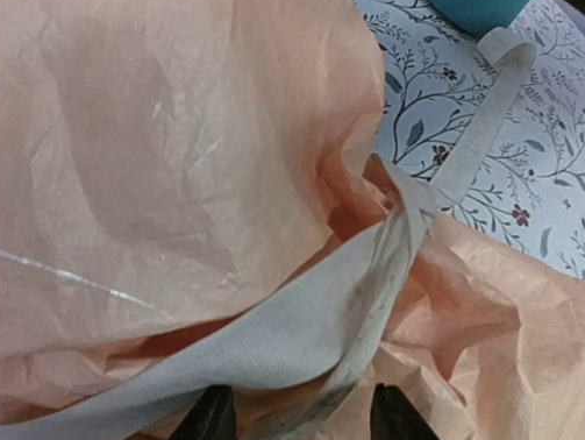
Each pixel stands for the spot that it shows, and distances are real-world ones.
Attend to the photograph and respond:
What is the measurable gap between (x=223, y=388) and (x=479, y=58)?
338 mm

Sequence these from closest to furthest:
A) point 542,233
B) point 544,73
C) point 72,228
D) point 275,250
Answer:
point 72,228, point 275,250, point 542,233, point 544,73

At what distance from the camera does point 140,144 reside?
0.255 feet

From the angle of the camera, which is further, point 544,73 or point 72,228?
point 544,73

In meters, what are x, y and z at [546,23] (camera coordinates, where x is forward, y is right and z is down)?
(0.419, 0.347, -0.265)

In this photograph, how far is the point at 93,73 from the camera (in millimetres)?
73

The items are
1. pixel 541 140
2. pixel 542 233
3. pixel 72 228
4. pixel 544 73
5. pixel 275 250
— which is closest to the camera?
pixel 72 228

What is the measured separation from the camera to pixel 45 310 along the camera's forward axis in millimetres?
69

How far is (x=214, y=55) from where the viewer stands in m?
0.082

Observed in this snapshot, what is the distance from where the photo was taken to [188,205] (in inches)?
3.21

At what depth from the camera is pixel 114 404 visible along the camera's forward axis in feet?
0.253

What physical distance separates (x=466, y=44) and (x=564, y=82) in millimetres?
160

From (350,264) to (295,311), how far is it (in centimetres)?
2.2

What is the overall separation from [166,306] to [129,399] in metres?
0.024

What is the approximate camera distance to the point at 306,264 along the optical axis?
10.6 centimetres

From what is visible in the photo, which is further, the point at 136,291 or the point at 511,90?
the point at 511,90

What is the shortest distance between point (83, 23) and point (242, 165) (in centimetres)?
4.9

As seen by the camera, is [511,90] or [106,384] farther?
[511,90]

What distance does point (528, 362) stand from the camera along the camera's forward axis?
0.108m

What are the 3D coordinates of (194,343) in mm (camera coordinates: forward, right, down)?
(82, -21, 27)

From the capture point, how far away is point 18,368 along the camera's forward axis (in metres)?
0.072

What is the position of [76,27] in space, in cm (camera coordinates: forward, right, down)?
(7.1, -4.8, -4.1)

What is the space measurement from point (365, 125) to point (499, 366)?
9.3cm
